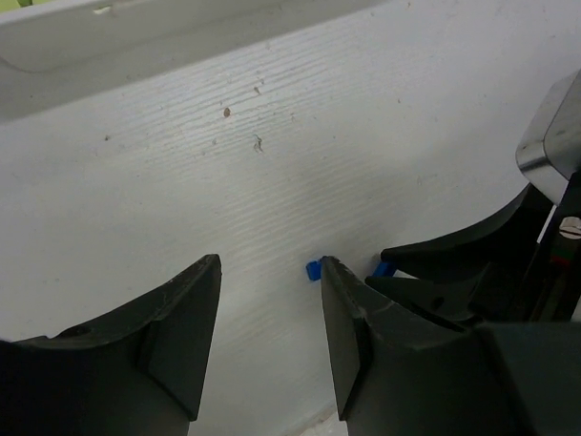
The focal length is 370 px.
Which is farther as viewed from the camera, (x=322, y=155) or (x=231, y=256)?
(x=322, y=155)

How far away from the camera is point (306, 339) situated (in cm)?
23.8

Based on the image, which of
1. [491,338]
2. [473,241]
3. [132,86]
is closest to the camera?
[491,338]

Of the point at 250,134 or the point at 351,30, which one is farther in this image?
the point at 351,30

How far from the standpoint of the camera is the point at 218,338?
0.729ft

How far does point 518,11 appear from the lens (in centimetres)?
30.4

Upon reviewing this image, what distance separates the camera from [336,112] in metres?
0.251

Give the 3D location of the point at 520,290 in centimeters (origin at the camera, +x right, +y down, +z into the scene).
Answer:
(8.1, 2.5, 12.9)

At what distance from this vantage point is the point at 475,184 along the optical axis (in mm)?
284

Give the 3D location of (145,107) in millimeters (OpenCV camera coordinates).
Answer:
(-84, -64, 215)

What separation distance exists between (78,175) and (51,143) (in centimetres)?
2.1

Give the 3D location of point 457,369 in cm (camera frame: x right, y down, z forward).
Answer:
(1.9, 1.7, 4.1)

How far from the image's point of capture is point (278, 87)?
9.42 inches

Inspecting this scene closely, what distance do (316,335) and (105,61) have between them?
20.6cm

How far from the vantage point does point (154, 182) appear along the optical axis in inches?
8.45

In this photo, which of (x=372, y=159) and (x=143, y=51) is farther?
(x=372, y=159)

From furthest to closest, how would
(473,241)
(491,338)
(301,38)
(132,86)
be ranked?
1. (301,38)
2. (132,86)
3. (473,241)
4. (491,338)

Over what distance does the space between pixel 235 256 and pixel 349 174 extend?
0.094m

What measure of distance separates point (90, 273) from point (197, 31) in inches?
6.06

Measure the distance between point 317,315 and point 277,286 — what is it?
0.033m

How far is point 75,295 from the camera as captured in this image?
20.0 cm

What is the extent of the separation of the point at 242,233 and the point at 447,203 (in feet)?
0.505

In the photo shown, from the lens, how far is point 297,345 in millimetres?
237
